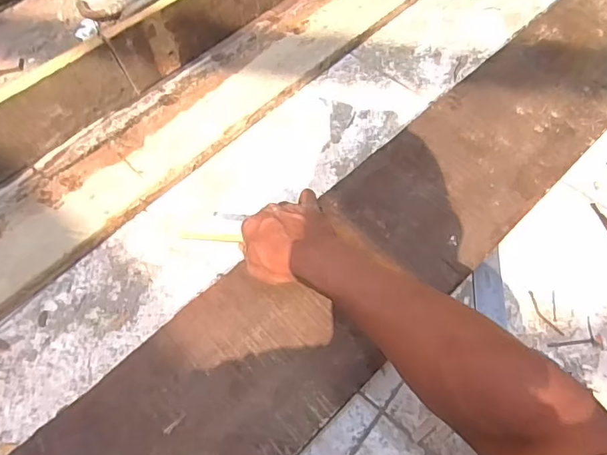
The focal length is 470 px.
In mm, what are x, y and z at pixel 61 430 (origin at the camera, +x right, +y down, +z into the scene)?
(-227, 192, 486)

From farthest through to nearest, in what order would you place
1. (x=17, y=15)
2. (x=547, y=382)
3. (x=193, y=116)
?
1. (x=17, y=15)
2. (x=193, y=116)
3. (x=547, y=382)

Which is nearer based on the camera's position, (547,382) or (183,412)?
(547,382)

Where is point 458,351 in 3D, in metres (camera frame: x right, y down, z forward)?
(0.107, 0.084, 0.312)

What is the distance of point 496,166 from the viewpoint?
0.566 meters

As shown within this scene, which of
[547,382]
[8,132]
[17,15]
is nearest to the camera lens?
[547,382]

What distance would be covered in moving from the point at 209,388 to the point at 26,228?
1.038ft

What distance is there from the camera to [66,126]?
0.646 metres

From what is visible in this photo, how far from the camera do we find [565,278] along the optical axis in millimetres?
561

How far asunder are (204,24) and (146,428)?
1.758ft

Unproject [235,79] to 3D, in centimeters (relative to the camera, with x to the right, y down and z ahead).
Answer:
(-9.6, -22.1, 69.3)

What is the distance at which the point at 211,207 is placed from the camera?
637 millimetres

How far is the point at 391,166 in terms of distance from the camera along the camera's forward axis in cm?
57.8

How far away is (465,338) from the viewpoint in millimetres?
316

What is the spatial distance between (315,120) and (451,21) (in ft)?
1.029

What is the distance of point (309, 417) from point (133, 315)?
9.89 inches

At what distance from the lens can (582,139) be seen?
0.578 metres

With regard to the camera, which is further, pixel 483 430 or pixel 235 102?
pixel 235 102

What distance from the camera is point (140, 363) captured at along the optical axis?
50.8cm

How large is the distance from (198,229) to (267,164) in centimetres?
12.9

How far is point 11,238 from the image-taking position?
607 mm

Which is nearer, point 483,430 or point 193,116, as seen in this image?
point 483,430

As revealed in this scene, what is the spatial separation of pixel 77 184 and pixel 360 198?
1.192 ft
